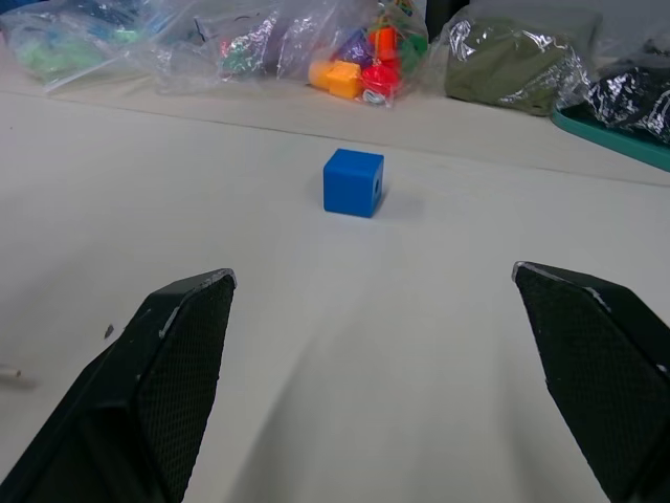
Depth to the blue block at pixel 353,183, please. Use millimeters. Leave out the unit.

224

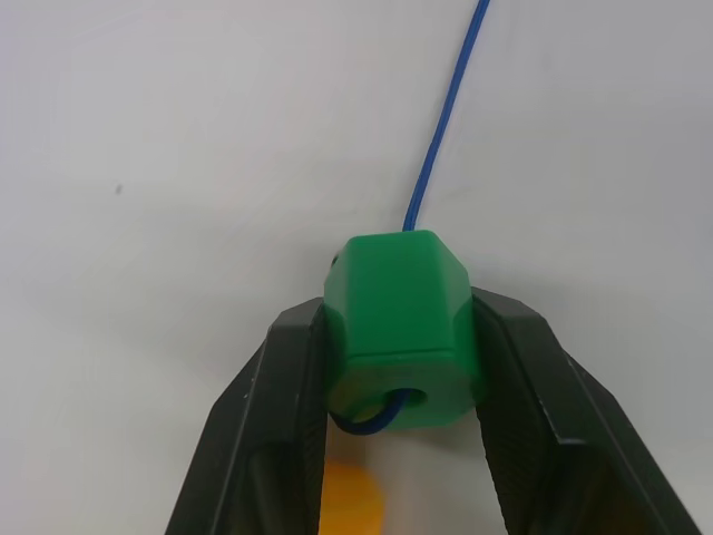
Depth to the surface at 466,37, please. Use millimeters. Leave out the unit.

114

